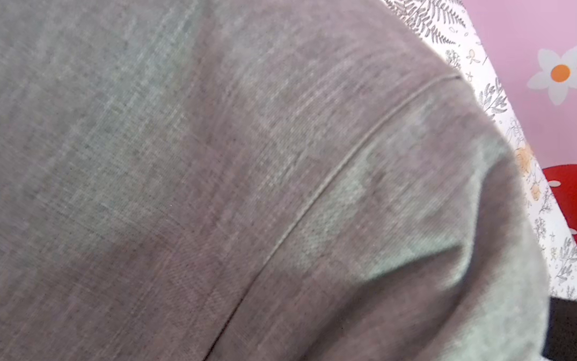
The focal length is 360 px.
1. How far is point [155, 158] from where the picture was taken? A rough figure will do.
8 cm
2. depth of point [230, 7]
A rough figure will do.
8 cm
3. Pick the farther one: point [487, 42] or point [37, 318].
point [487, 42]
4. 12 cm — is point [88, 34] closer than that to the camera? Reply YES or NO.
YES
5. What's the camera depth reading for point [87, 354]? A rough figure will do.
7 cm
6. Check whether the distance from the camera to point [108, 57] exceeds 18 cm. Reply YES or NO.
NO
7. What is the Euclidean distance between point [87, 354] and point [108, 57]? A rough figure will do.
6 cm
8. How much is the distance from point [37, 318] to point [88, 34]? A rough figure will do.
6 cm
